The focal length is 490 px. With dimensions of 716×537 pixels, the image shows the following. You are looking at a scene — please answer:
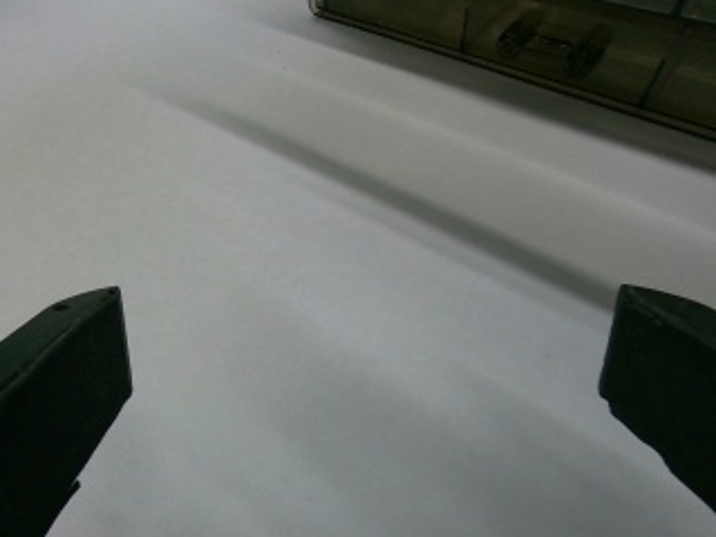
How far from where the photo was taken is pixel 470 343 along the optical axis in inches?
5.32

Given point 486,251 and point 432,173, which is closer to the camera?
point 486,251

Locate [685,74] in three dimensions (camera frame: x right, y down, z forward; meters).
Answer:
(0.107, -0.064, 0.167)

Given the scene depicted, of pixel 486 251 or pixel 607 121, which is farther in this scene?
pixel 607 121

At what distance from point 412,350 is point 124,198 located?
0.119 m

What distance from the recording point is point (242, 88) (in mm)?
208

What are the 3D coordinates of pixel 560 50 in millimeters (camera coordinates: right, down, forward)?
(74, -80, 184)

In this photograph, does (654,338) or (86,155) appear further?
(86,155)

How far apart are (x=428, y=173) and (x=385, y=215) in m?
0.024

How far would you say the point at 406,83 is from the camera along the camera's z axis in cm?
20.4

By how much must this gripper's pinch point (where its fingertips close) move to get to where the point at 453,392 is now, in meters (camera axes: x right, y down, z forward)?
(0.024, 0.025, 0.015)

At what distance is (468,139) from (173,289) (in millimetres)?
117

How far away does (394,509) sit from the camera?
11.2 cm

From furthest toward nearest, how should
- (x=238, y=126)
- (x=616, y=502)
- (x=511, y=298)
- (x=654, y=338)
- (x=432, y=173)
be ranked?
(x=238, y=126) > (x=432, y=173) > (x=511, y=298) > (x=616, y=502) > (x=654, y=338)

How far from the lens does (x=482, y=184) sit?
169 millimetres

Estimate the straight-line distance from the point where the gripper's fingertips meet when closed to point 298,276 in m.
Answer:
0.042

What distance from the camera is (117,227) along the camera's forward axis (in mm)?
166

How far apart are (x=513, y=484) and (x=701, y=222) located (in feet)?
0.335

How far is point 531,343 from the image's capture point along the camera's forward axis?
134mm

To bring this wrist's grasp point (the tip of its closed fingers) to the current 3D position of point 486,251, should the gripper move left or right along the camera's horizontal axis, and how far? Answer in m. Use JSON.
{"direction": "right", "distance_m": 0.039}

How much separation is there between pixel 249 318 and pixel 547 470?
8.6 centimetres

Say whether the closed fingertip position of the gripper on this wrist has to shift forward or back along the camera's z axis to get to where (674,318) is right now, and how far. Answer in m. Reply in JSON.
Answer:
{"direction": "back", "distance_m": 0.043}

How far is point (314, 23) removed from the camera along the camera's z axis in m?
0.236

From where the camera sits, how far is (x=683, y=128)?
178 mm

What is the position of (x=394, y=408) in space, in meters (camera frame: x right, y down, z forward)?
(0.009, 0.036, 0.125)

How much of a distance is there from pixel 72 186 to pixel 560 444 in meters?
0.184

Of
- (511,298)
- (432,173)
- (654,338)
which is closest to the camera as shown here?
(654,338)
